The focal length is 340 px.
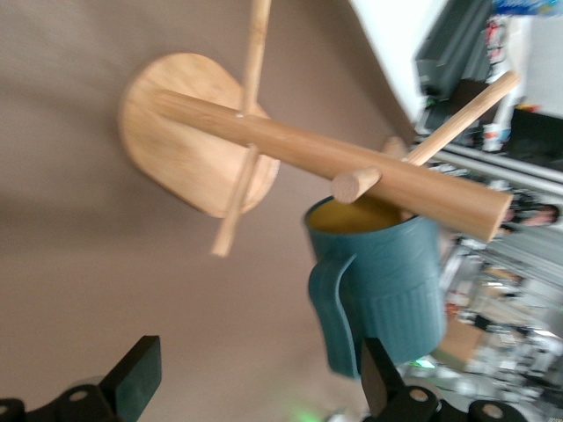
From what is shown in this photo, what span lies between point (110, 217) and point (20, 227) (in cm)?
7.0

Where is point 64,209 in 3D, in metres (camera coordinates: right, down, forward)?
(-0.186, -0.004, 0.287)

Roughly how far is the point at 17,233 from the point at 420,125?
774mm

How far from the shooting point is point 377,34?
542 millimetres

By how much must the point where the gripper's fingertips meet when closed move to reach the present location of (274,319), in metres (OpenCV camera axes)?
(-0.009, 0.137, 0.483)

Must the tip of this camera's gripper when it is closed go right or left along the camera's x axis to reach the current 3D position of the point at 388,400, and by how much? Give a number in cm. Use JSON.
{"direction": "right", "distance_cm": 4.4}

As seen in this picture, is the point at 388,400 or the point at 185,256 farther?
the point at 185,256

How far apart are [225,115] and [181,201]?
166 mm

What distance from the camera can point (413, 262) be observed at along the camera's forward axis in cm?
18.4

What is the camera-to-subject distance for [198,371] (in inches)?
20.62

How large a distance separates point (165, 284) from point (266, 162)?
19.6 cm

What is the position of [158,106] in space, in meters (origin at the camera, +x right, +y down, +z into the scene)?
(-0.110, -0.095, 0.299)

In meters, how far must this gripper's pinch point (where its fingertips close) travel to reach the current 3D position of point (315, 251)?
0.061

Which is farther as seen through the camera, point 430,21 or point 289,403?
point 289,403

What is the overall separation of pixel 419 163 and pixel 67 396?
18.0cm

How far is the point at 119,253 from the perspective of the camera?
34.2 centimetres

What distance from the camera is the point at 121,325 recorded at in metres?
0.379

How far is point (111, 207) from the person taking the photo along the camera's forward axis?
318 millimetres

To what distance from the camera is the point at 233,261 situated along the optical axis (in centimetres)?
48.7

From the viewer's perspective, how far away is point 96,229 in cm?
31.5

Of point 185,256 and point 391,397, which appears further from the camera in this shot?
point 185,256

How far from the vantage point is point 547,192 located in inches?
25.58

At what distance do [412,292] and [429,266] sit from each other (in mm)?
18

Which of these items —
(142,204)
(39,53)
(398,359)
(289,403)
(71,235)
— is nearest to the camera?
(398,359)

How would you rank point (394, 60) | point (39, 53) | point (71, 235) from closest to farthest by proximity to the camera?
point (39, 53)
point (71, 235)
point (394, 60)

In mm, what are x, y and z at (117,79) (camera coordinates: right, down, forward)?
(-138, -112, 279)

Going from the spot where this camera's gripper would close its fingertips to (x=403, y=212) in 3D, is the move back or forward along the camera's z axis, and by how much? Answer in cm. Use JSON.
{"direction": "forward", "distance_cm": 2.6}
